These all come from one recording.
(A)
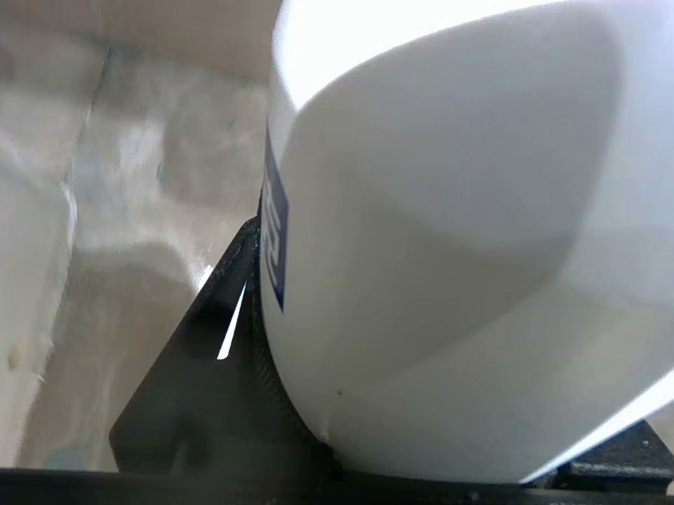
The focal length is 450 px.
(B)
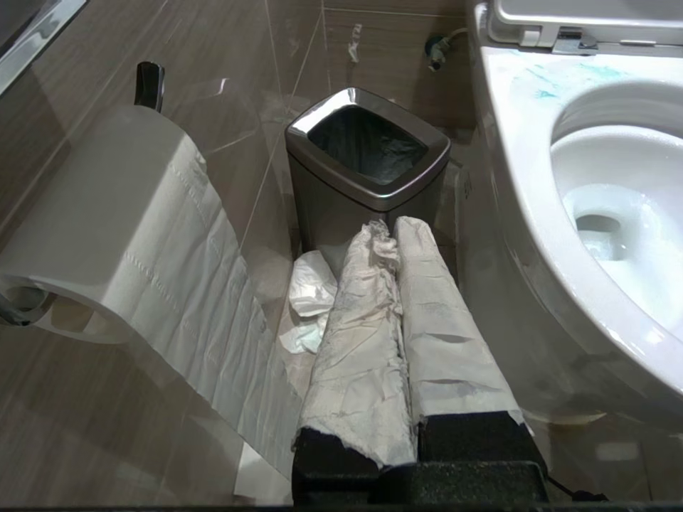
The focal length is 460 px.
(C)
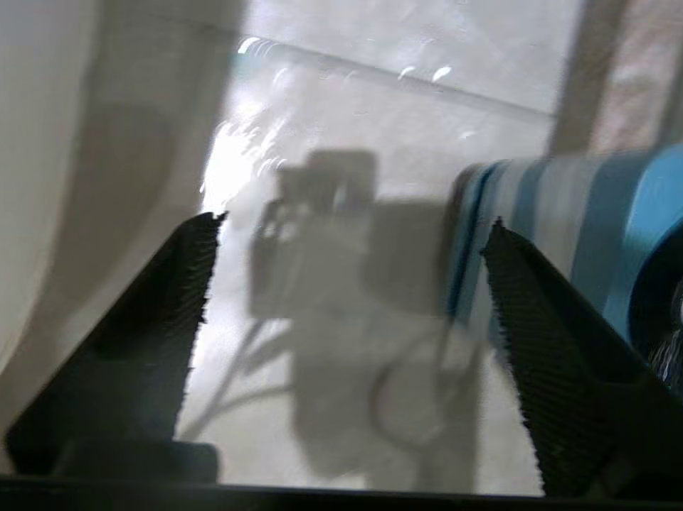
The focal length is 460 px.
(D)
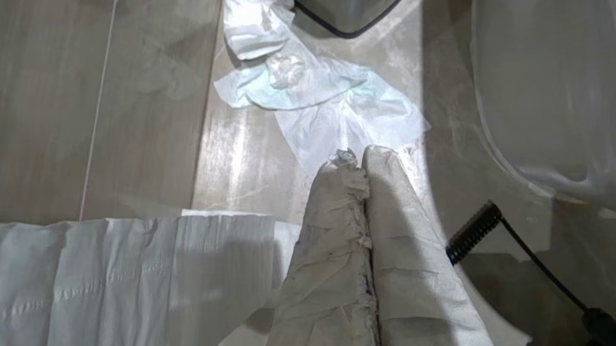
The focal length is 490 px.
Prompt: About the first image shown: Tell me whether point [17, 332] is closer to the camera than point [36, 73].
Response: Yes.

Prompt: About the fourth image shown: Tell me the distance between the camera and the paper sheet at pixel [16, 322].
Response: About 132 mm from the camera.

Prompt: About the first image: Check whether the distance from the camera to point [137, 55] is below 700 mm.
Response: Yes.

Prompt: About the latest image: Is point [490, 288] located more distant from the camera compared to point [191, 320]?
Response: Yes.

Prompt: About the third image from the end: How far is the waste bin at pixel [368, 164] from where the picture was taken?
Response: Estimated at 808 mm.

